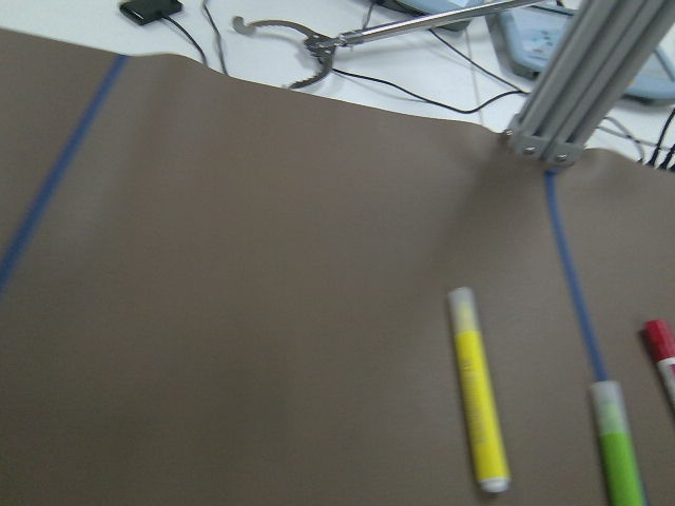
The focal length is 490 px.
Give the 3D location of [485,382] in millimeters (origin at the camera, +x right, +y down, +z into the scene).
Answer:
(96, 82, 316)

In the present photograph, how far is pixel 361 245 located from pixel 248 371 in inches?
5.09

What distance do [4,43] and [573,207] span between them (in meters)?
0.523

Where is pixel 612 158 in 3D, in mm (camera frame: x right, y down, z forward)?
(273, -96, 486)

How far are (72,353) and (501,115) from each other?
621 millimetres

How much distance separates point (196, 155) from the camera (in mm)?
390

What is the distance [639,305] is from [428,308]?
0.179 metres

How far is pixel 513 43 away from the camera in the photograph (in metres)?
0.772

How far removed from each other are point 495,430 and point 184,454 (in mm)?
182

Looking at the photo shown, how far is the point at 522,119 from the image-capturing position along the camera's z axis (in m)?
0.451

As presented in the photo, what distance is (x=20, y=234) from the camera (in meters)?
0.320

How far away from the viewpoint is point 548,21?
0.845 metres

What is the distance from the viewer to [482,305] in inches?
14.11

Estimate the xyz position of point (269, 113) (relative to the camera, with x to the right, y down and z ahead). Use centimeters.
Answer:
(-6.1, -12.7, 43.7)

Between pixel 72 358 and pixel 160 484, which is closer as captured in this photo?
pixel 160 484

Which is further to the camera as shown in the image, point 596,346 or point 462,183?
point 462,183

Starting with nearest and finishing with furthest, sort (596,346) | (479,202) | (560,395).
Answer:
(560,395) → (596,346) → (479,202)

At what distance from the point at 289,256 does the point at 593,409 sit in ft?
0.754

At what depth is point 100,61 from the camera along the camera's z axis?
17.08 inches

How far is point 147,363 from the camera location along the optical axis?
11.31 inches

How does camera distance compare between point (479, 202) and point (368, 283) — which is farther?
point (479, 202)

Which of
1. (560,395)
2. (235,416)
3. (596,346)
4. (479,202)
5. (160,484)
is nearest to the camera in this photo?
(160,484)

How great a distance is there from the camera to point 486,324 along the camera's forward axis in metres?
0.349
